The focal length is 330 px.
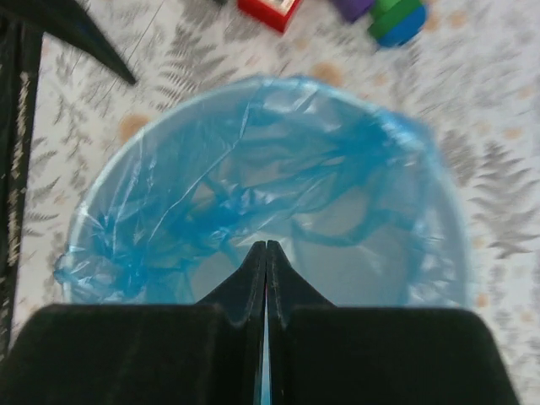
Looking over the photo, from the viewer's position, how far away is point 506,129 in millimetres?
433

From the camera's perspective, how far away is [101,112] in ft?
1.251

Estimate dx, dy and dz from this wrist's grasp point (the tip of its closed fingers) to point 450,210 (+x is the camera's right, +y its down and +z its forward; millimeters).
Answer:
(90, -17, 13)

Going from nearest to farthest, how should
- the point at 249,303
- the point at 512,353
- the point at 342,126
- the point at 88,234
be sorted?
the point at 249,303, the point at 88,234, the point at 342,126, the point at 512,353

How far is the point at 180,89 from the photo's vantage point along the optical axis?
1.284ft

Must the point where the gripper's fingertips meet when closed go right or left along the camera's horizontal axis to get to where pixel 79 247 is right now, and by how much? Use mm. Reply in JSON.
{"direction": "left", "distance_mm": 80}

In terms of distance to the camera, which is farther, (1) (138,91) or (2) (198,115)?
(1) (138,91)

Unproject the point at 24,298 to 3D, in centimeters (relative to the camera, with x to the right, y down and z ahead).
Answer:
(-27.7, 10.3, 36.8)

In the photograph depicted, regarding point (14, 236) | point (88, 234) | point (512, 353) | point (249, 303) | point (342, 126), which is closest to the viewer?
point (249, 303)

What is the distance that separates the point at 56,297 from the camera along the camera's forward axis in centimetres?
37.1

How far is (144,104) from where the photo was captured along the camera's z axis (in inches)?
15.22

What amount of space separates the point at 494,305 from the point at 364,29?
0.393 meters

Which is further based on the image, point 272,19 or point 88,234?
point 272,19

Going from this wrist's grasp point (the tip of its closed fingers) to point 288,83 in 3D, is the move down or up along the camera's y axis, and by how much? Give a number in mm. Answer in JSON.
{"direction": "up", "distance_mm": 74}

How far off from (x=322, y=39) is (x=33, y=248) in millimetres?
422

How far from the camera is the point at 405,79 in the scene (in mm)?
421

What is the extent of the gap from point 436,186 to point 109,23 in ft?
1.335

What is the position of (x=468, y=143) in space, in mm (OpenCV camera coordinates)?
(258, -82, 427)

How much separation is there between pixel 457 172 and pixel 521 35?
0.683 feet

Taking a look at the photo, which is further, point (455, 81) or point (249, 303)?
point (455, 81)

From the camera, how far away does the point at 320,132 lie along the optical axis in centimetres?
17.0

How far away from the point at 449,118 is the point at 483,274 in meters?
0.207

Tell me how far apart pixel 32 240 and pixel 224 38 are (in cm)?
32.3

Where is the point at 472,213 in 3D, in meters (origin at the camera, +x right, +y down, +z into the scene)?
(0.262, 0.009, 0.425)

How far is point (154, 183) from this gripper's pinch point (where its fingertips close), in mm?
62

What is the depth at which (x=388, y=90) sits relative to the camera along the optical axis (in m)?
0.418

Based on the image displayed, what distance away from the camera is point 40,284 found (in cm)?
37.0
